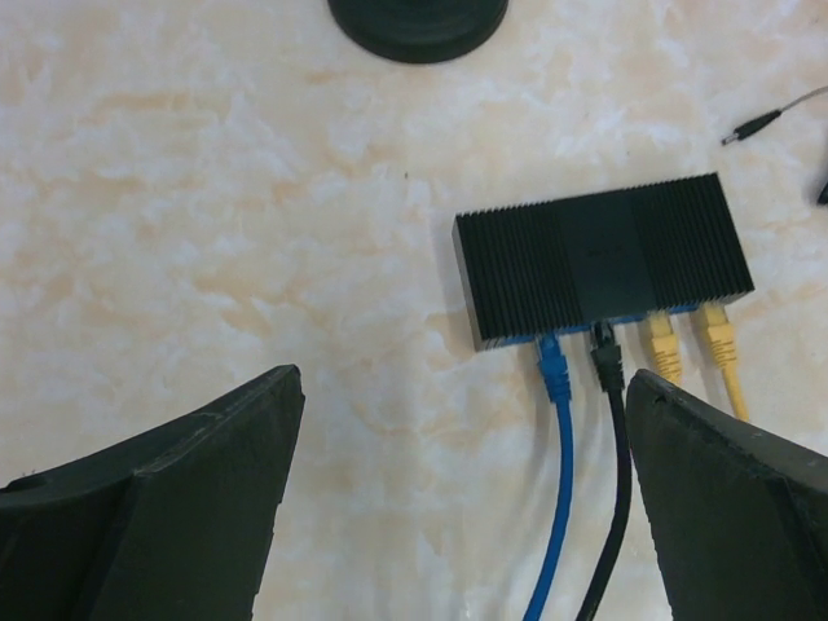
Splitting the image down the middle, would the left piece hold more or less of the yellow plug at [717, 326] than the right piece? -> Less
Shifting the gripper to the camera's right: is that moving closer to the yellow plug? -> Yes
